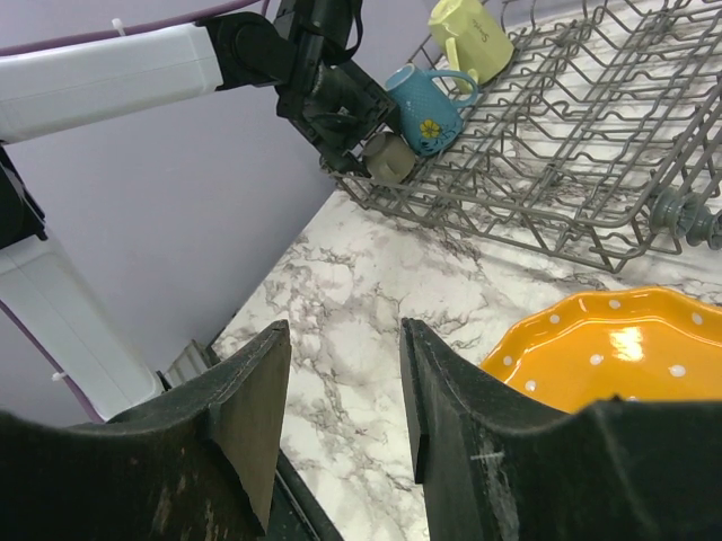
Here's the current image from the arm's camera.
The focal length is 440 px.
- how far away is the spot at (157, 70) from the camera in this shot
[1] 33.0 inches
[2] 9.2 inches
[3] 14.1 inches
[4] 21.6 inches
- [3] 14.1 inches
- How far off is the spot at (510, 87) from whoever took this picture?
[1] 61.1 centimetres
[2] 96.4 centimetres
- [1] 61.1 centimetres
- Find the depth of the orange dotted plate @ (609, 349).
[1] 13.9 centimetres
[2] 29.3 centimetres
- [2] 29.3 centimetres
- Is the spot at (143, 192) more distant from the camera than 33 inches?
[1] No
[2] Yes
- [1] No
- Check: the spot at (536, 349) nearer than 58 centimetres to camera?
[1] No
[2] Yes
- [2] Yes
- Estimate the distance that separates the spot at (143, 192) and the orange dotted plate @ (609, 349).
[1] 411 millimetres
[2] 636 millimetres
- [2] 636 millimetres
